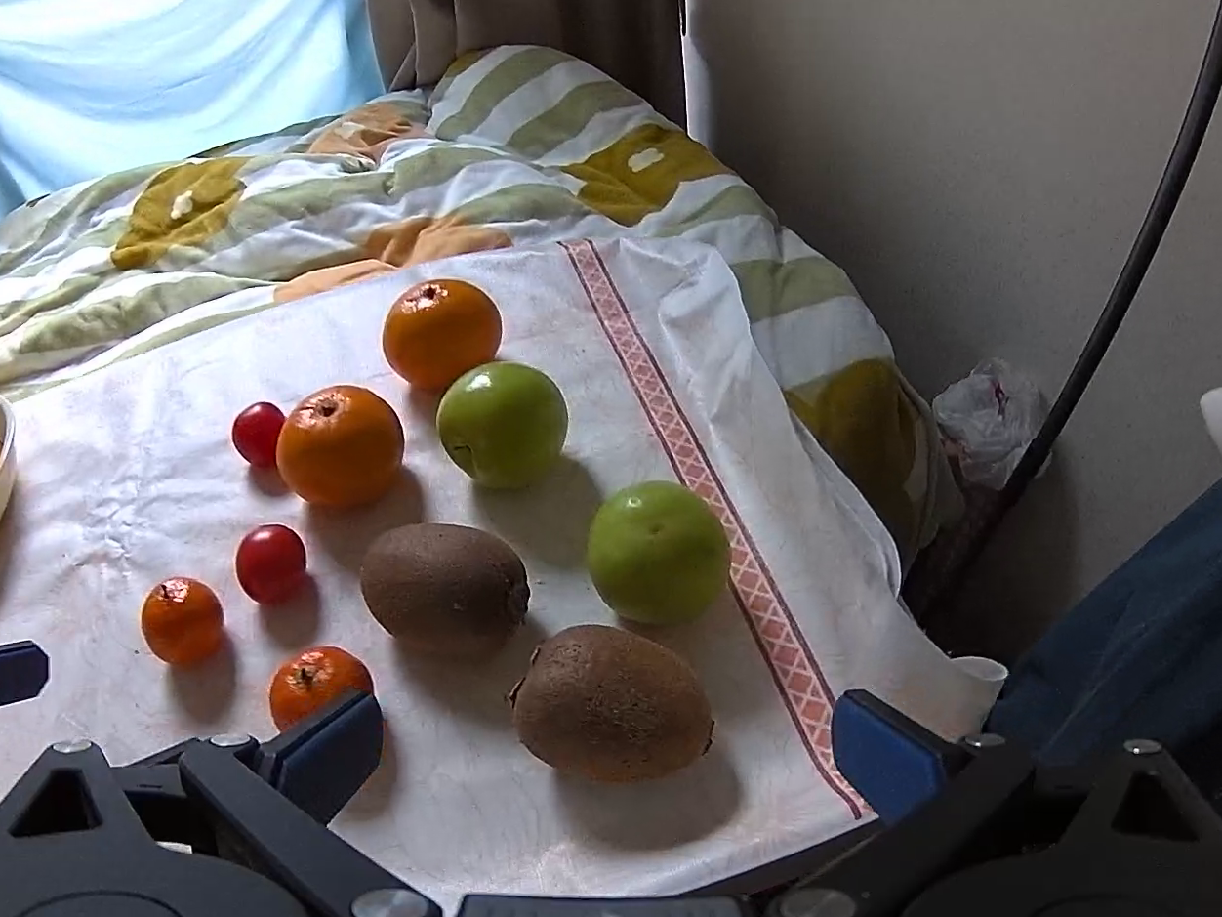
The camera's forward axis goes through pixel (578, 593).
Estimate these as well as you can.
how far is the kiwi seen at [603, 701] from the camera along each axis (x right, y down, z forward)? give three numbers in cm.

0.1, 5.3, 21.6

